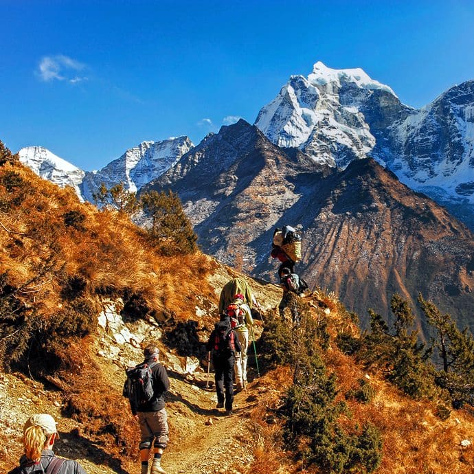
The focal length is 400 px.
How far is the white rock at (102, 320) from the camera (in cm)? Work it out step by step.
Edge pixels: (102, 310), (103, 328)
Physical size ≈ 38.9 cm
Size in pixels = √((103 - 102)² + (328 - 310)²) = 18 px
Distance from the camera = focal length · physical size / size in pixels = 400 · 38.9 / 18 = 864.4 cm
